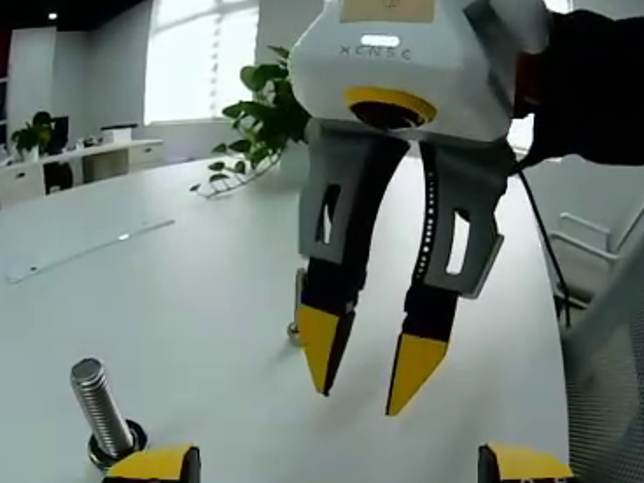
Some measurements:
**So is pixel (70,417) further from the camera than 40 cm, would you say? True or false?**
false

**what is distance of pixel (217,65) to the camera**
320.5 cm

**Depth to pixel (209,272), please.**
40.4 cm

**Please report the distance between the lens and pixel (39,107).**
379.9 cm

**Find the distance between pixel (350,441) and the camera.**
19.0 cm

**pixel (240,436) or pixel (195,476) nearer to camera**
pixel (195,476)

